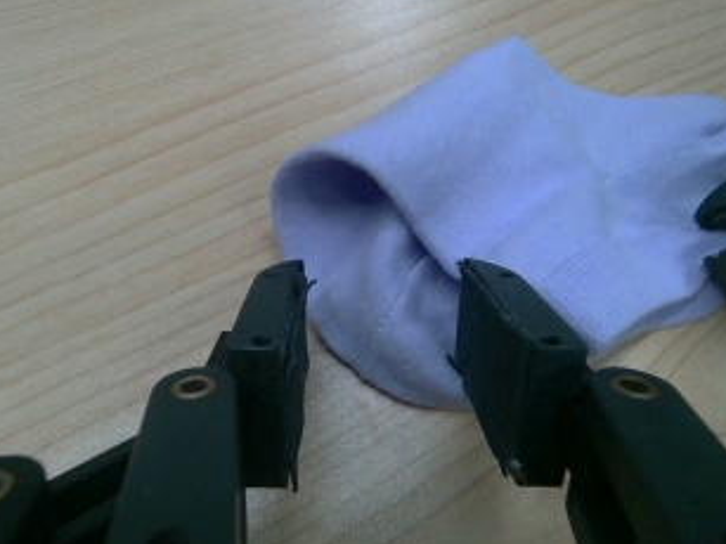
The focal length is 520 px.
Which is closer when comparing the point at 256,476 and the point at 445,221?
the point at 256,476

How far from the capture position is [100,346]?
11.4 centimetres

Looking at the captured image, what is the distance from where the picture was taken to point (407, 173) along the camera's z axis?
0.098m

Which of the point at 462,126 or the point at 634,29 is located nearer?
the point at 462,126

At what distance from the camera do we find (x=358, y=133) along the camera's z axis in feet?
0.312

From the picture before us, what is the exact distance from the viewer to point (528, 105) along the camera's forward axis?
127 mm

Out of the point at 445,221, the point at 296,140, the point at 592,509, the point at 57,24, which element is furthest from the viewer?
the point at 57,24

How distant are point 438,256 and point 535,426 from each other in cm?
3.5

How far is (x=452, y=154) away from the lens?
0.115 meters

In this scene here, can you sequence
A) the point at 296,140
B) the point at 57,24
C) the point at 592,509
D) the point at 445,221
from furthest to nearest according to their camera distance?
the point at 57,24
the point at 296,140
the point at 445,221
the point at 592,509

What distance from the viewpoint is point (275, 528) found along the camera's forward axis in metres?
0.098

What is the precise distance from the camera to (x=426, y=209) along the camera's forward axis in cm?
9.9

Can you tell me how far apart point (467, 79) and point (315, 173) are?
52mm

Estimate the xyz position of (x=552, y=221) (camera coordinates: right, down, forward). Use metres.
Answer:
(0.037, -0.010, 0.102)

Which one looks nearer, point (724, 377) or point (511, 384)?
point (511, 384)

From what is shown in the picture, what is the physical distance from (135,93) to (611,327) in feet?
0.464

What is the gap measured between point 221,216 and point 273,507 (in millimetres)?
71

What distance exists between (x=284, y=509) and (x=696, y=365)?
95mm

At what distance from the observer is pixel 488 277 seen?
8.6 centimetres

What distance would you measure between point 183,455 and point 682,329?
0.114 meters

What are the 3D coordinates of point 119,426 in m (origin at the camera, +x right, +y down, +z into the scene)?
(-0.052, 0.033, 0.106)

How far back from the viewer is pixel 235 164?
13.9 centimetres

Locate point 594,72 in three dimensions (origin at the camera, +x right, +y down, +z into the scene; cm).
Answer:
(7.0, -6.1, 16.1)
